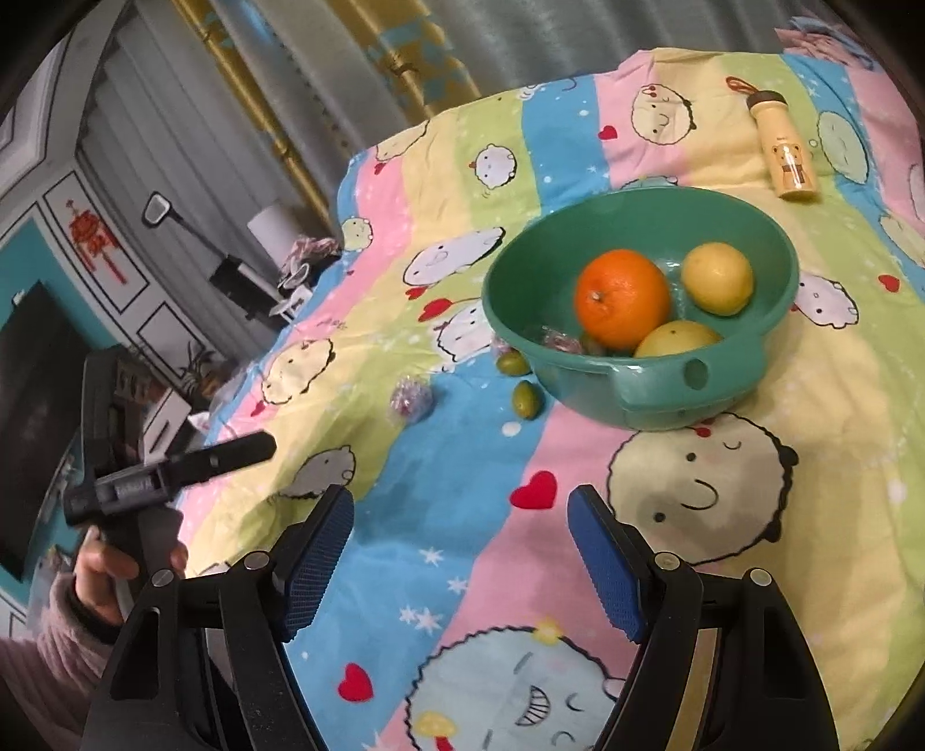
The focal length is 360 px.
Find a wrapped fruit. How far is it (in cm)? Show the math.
Location: (411, 399)
Edges: (396, 415), (429, 383)
Size in the image = √((429 − 396)² + (415 − 383)²) = 46 px
Physical size ≈ 3.6 cm
Distance from the camera = focal length × physical size / size in the image = 360 × 3.6 / 46 = 28.2 cm
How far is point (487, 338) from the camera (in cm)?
31.3
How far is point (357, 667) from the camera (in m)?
0.156
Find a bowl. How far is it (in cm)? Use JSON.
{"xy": [723, 382], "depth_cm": 10.9}
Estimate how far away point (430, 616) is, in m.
0.164
